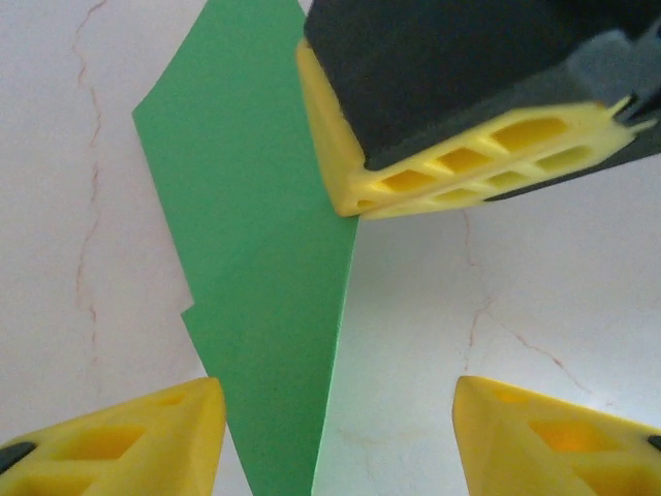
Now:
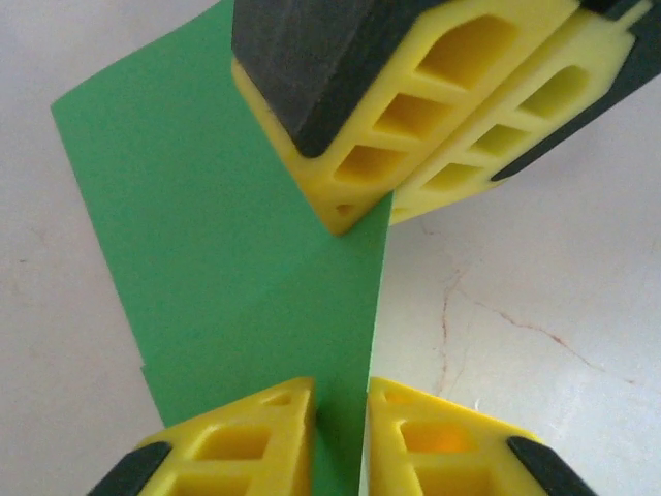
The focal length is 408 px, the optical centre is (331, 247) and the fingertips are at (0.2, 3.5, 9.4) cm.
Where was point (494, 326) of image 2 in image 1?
[510, 344]
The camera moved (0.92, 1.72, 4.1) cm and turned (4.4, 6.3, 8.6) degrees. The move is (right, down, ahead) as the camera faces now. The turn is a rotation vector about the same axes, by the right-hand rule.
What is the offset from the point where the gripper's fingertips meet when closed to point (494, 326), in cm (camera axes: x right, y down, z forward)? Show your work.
Match in image 1: (510, 344)
Lens distortion: small
Corrected for the turn = (510, 344) rotated by (-4.4, -6.3, -8.6) degrees = (476, 349)
Disparity in y = 349 - 326 = 23 px
Pixels from centre = 349 - 247 = 102 px
Depth = (focal length × move down - pixels from centre × move ahead) / disparity = (408 × 1.72 - 102 × 4.1) / 23 = (701.76 - 418.2) / 23 = 283.56 / 23 = 12.3 cm
Right of the camera = (x - centre x) × depth / focal length = (494 - 331) × 12.3 / 408 = 4.9 cm
Down from the camera = (y - centre y) × depth / focal length = (326 - 247) × 12.3 / 408 = 2.4 cm
Offset = (right, down, depth) - fingertips = (4.9, 2.4, 12.3) - (0.2, 3.5, 9.4) = (4.7, -1.1, 2.9) cm
Would closing now pinch that exact spot? no
